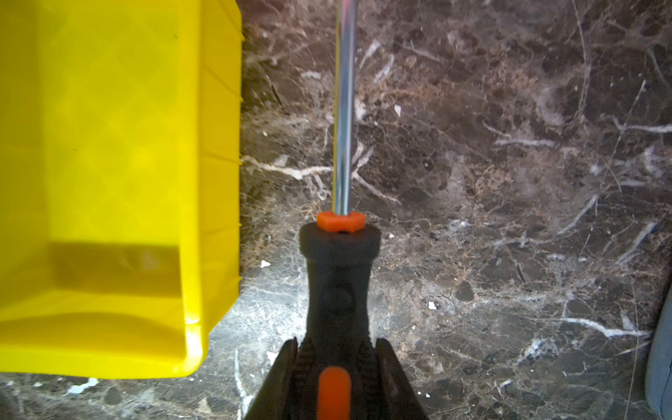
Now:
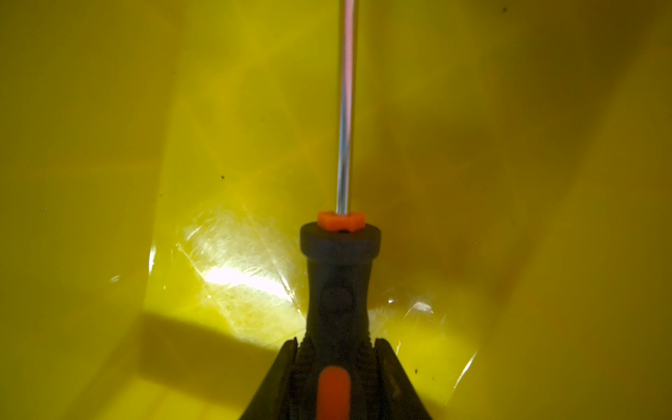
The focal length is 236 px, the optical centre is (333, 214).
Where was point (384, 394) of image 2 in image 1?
on the gripper
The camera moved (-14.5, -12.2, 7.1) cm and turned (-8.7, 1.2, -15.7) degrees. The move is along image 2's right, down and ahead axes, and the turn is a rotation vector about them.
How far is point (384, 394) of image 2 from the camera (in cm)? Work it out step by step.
Same point in image 1: it moves with the camera, so can't triangulate
Depth by eye ≈ 6.8 cm
